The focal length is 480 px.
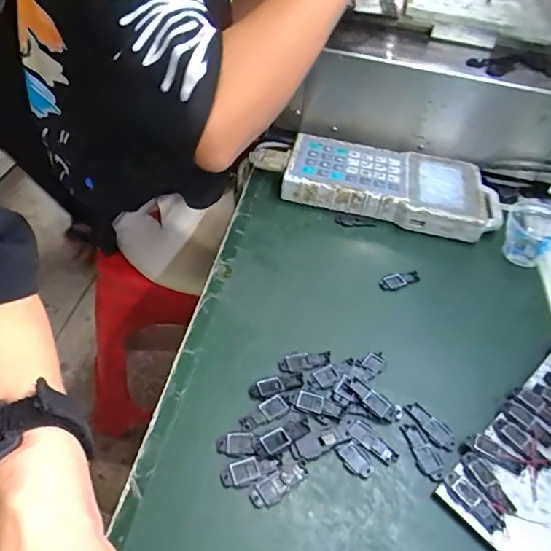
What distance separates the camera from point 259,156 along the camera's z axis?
51.8 cm

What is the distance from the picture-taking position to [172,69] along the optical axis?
0.382 m

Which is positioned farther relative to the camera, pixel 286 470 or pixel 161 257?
pixel 161 257

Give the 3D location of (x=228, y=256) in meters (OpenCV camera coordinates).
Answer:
(-0.042, -0.017, 0.436)

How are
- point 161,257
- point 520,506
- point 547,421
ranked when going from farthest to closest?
point 161,257 > point 547,421 > point 520,506

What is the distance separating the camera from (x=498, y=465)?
0.315 metres

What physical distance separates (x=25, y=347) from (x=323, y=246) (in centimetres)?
27.6

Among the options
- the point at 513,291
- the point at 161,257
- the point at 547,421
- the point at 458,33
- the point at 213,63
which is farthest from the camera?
the point at 161,257

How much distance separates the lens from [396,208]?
0.474 m

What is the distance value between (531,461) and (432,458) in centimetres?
6.5

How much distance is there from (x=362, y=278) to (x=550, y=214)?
0.760 feet

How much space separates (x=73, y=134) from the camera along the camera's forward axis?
26.09 inches

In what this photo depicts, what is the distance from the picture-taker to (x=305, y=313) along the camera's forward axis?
0.399m

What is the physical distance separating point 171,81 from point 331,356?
0.250 m

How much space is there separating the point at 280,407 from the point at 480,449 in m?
0.135

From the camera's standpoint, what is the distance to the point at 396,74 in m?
0.507

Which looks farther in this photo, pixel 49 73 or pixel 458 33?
pixel 49 73

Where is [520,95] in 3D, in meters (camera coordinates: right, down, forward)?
(0.250, -0.184, 0.491)

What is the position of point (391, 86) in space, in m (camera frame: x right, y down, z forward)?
(0.127, -0.208, 0.531)

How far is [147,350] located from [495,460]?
3.220ft

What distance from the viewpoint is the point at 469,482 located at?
30.4cm

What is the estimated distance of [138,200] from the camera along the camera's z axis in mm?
702

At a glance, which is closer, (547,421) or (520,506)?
(520,506)
